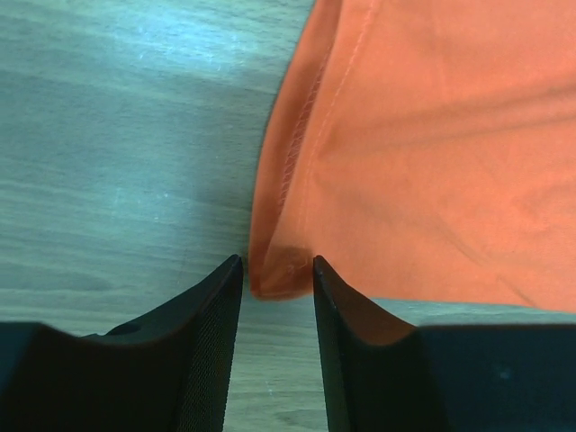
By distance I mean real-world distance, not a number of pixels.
Q: distance between the spot at pixel <370, 130> and the spot at pixel <520, 311>?
12.8 cm
Let me know the depth of the spot at pixel <520, 311>.
18.2 cm
Can you tell if the spot at pixel <112, 301> is closer to the camera than the spot at pixel <351, 23>?
No
Let me know the depth of the spot at pixel <338, 121>.
13.8 cm
Is the spot at pixel <288, 231> in excess of 40 cm from the lens?
No
